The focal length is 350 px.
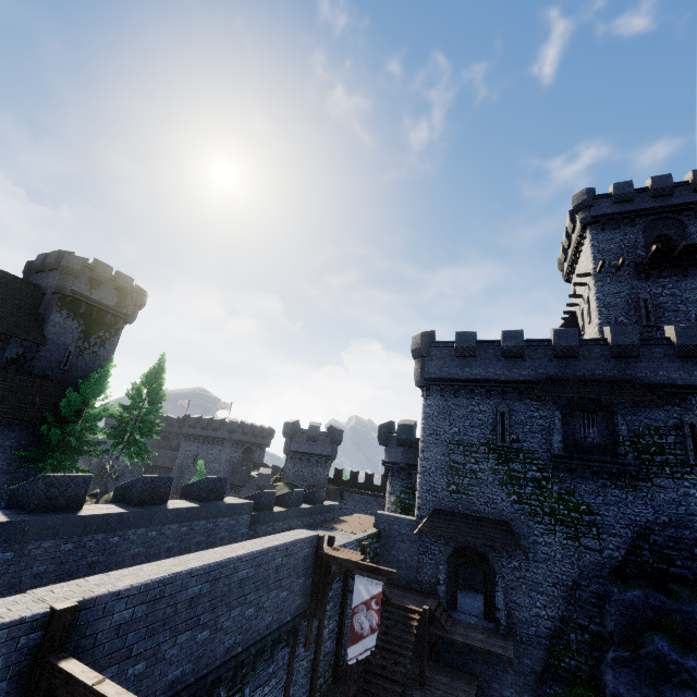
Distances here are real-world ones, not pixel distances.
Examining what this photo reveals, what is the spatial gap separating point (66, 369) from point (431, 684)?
3532 centimetres

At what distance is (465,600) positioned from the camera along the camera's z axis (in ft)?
75.5

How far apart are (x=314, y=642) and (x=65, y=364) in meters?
30.4

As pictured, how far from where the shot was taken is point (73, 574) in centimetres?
950

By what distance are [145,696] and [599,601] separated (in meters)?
20.3

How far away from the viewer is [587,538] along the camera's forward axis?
19.0 m

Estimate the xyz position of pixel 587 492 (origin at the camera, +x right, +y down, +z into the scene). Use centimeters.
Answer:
(1347, 813, 1964)

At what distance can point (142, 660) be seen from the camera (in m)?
7.46

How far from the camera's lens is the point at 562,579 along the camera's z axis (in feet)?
61.8

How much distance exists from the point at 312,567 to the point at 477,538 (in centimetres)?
1123

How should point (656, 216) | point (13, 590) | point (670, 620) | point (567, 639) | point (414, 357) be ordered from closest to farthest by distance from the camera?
point (13, 590) < point (670, 620) < point (567, 639) < point (414, 357) < point (656, 216)

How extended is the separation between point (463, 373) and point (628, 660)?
15330mm

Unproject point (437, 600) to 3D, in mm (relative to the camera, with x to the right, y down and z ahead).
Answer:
(5066, 14390, 19891)

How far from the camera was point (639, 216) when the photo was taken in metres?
28.5

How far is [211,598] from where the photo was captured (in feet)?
30.3

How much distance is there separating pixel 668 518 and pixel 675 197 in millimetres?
24728

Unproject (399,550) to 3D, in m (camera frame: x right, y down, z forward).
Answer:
(3.24, 12.92, 22.28)

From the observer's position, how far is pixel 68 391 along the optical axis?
25.6m

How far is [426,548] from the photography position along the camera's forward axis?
2183 cm

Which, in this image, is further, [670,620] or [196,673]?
[670,620]

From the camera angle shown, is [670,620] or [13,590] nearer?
[13,590]

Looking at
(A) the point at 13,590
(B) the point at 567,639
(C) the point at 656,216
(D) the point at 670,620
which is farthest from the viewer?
(C) the point at 656,216

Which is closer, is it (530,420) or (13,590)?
(13,590)
